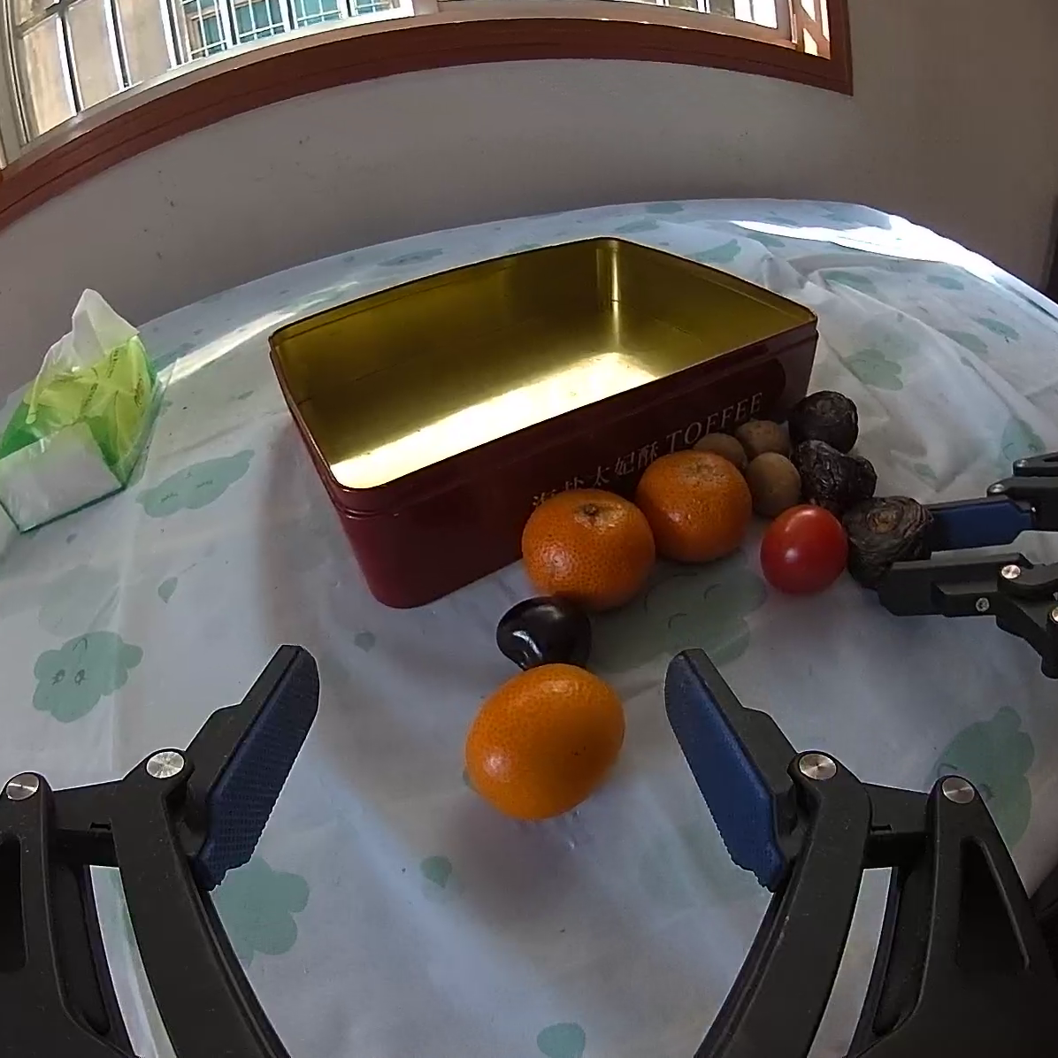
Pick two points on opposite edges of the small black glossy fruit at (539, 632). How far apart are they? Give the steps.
Actual size: about 2.8 cm
Opposite edges: (495, 635), (591, 630)
Apparent size = sqrt((591 - 495)^2 + (635 - 630)^2) = 96 px
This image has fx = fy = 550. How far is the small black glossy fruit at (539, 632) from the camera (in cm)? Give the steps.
Depth = focal length * actual size / apparent size = 550 * 2.8 / 96 = 16.0 cm
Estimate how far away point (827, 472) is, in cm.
17.4
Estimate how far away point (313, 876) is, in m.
0.115
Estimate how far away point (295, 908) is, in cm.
10.8
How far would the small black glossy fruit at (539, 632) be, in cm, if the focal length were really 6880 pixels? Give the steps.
Depth = focal length * actual size / apparent size = 6880 * 2.8 / 96 = 200.7 cm
